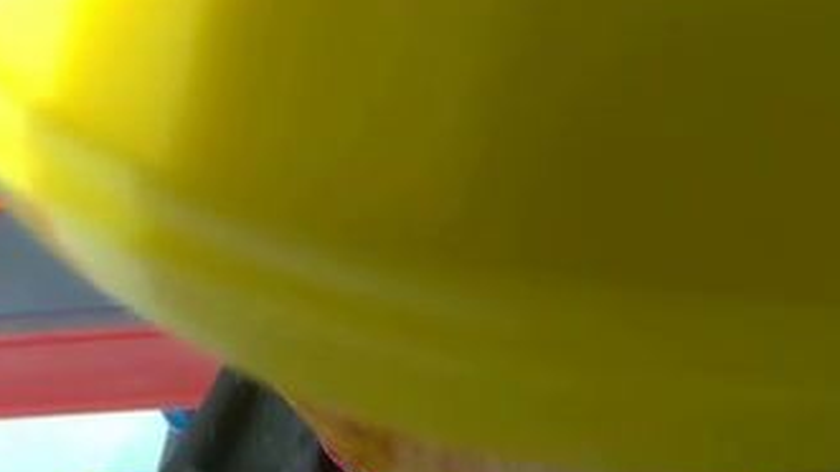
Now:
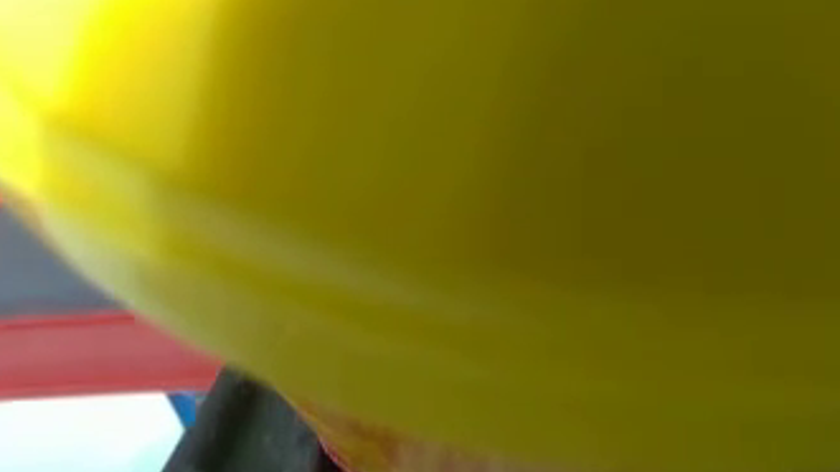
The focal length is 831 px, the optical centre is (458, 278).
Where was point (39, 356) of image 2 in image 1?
[11, 375]
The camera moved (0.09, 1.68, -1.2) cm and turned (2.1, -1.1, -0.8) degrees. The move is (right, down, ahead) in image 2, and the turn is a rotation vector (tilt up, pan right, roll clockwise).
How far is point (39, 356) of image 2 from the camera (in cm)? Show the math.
Same point in image 1: (11, 375)
Lens distortion: small
Without the rotation = (11, 375) rotated by (-2.1, 1.1, 0.8) degrees = (28, 399)
Disparity in y = 399 - 356 = 43 px
Pixels from centre = 399 - 278 = 121 px
Depth = (focal length * move down - pixels from centre * move ahead) / disparity = (831 * 1.68 - 121 * (-1.2)) / 43 = (1396.08 - (-145.2)) / 43 = 1541.28 / 43 = 35.8 cm
